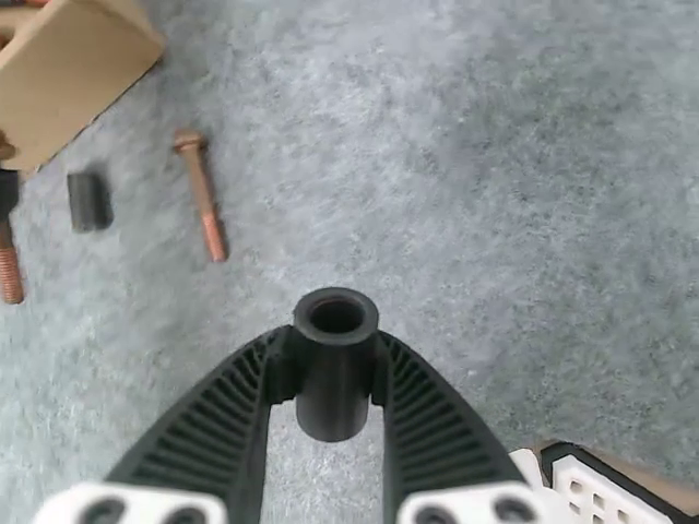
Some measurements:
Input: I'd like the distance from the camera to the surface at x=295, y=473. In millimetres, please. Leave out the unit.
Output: 263
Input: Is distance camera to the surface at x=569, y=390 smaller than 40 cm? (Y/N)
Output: Y.
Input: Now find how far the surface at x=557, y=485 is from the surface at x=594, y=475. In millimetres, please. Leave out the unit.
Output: 16
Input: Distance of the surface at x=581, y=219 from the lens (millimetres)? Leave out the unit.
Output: 227
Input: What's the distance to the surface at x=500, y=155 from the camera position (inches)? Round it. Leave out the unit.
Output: 9
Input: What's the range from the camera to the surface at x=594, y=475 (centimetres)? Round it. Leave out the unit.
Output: 22
